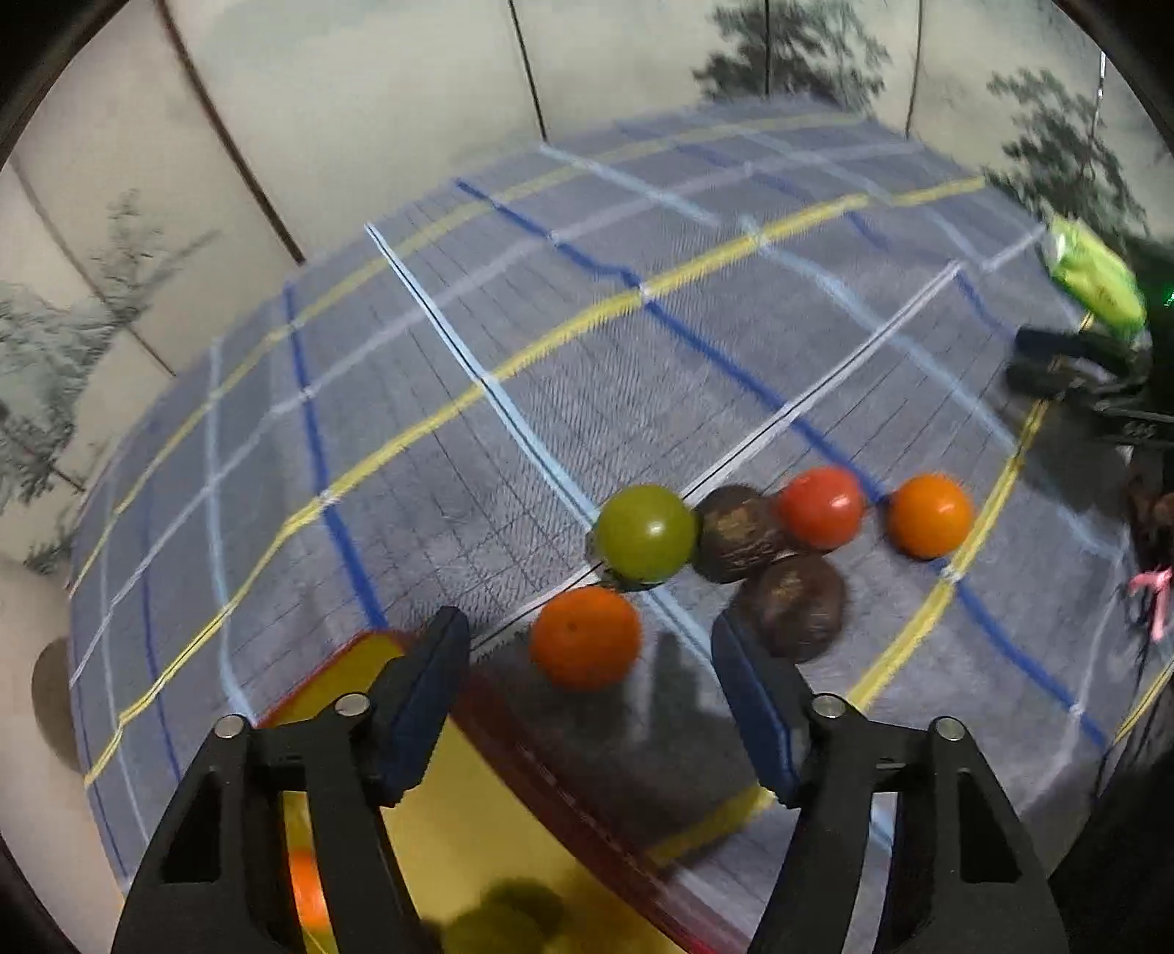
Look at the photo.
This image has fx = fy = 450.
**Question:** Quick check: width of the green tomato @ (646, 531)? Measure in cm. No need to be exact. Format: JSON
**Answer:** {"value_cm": 3}

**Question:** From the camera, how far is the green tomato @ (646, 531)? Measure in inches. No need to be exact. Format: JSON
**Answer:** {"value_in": 6}

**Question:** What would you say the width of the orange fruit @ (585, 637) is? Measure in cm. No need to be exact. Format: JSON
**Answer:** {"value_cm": 4}

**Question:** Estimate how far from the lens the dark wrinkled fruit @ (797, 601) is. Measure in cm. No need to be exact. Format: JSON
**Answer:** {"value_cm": 14}

